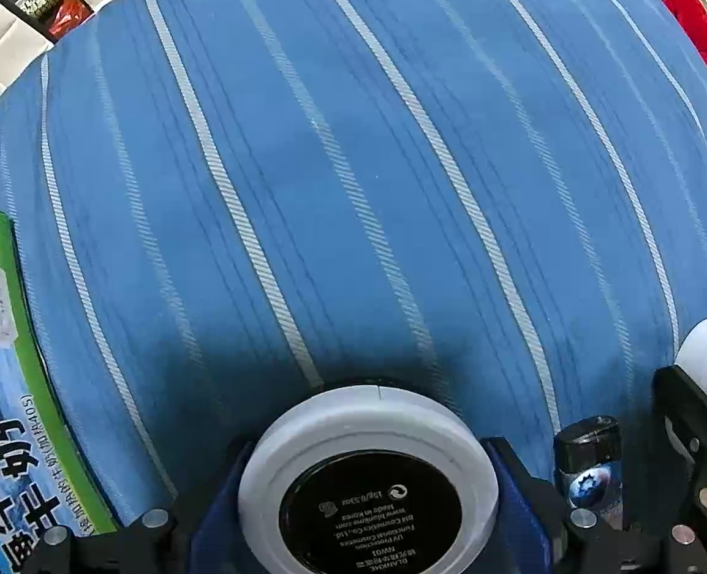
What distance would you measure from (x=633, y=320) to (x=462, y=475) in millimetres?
76

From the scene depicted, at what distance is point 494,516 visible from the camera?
8.2 cm

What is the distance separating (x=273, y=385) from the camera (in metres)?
0.099

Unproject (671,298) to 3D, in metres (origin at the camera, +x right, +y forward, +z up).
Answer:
(0.113, 0.098, 0.001)

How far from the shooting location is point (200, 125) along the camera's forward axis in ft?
0.338

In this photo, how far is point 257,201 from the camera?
0.101 m

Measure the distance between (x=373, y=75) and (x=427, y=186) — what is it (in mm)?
41

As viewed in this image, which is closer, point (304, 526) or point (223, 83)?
point (304, 526)

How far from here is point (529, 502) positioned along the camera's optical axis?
69mm

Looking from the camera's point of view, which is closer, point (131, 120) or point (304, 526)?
point (304, 526)

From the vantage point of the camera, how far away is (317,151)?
0.102m

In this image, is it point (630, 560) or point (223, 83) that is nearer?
point (630, 560)

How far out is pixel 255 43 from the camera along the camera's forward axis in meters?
0.105

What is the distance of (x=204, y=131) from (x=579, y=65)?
0.131 meters

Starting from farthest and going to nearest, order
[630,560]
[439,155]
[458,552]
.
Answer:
[439,155]
[458,552]
[630,560]

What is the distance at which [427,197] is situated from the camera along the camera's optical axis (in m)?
0.100

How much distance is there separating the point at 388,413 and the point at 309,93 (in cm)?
9.3

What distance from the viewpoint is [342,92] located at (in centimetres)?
10.3

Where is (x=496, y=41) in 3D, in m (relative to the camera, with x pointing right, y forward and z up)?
(0.047, 0.103, 0.087)

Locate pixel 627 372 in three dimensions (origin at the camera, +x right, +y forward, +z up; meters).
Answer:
(0.089, 0.096, -0.025)

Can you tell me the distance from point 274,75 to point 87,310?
95 millimetres

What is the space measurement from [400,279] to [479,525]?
0.229ft

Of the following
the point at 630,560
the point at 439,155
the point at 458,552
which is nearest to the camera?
the point at 630,560
